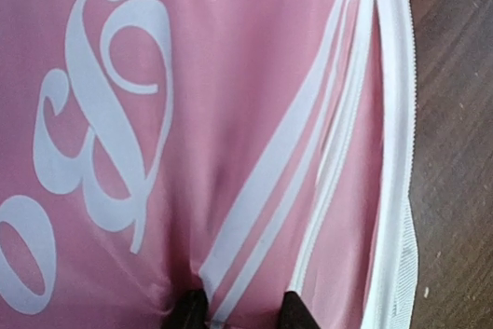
Determine the lateral and vertical displacement of the end effector required to align it with the bag at (174,91) in the gripper's own frame. Report lengths in m. Roughly is fine. Reply in plain English.

The move is 0.02 metres left and 0.06 metres up.

Give me the range from the camera to the bag at (174,91). Report lengths in m. Roughly is fine. Reply in plain English.

About 0.09 metres from the camera.

